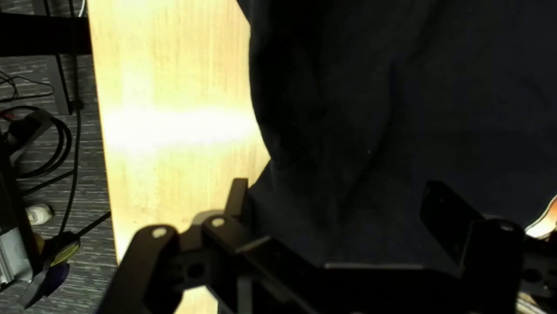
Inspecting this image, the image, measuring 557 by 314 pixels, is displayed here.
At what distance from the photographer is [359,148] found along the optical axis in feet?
0.629

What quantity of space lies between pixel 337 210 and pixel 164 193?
134mm

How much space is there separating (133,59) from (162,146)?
0.062 m

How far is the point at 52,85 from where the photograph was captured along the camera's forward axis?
53.53 inches

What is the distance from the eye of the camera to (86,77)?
4.583 ft

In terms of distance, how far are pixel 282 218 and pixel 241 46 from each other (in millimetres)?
111

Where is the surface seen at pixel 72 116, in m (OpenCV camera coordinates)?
(-0.953, -0.189, 1.479)

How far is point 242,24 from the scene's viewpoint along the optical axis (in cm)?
19.0

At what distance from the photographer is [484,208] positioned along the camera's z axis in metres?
0.184

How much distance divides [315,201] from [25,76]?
1.700 metres

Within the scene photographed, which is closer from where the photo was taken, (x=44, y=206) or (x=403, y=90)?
(x=403, y=90)

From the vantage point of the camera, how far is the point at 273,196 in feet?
0.684

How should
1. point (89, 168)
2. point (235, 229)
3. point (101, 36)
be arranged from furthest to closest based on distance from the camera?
point (89, 168) > point (101, 36) > point (235, 229)

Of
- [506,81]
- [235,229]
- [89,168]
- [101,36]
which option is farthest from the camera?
[89,168]

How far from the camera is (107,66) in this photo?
0.731ft

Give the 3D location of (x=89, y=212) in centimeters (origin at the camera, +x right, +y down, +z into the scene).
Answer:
(-98.4, 28.7, 166.7)

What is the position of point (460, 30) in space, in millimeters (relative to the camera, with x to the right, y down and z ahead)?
(92, -65, 162)

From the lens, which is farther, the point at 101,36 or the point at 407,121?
the point at 101,36

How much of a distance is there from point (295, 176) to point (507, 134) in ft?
0.393

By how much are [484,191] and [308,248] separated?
0.109 meters

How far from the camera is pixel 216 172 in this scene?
0.229 m

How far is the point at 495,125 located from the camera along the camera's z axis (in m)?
0.176

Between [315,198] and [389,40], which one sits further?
[315,198]
